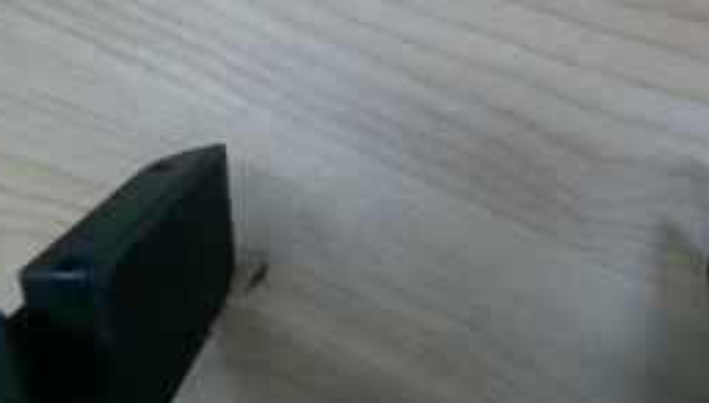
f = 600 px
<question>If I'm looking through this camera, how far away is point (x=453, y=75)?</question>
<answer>The depth is 11.9 centimeters.</answer>
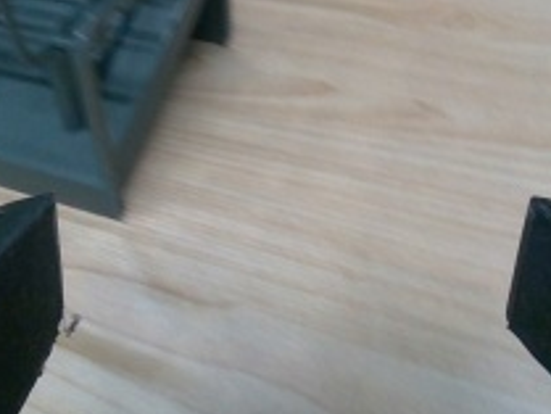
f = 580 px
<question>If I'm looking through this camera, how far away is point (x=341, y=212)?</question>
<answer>The depth is 16.8 centimeters.</answer>
